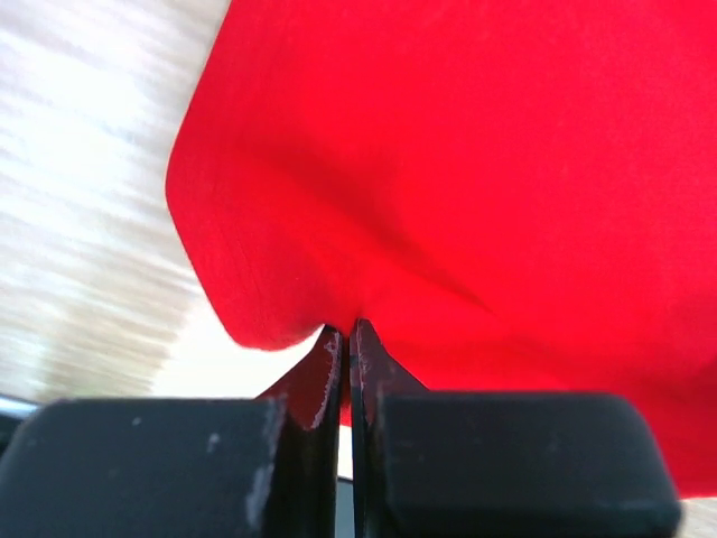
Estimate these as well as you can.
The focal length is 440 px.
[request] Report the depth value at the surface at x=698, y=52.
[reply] Approx. 8 inches.
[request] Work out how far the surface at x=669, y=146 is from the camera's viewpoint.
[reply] Approx. 9 inches.
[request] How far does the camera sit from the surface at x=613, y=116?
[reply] Approx. 8 inches.
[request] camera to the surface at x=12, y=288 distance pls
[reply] Approx. 8 inches.
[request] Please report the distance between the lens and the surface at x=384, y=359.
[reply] Approx. 4 inches.
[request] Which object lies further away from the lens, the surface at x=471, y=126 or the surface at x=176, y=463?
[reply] The surface at x=471, y=126.
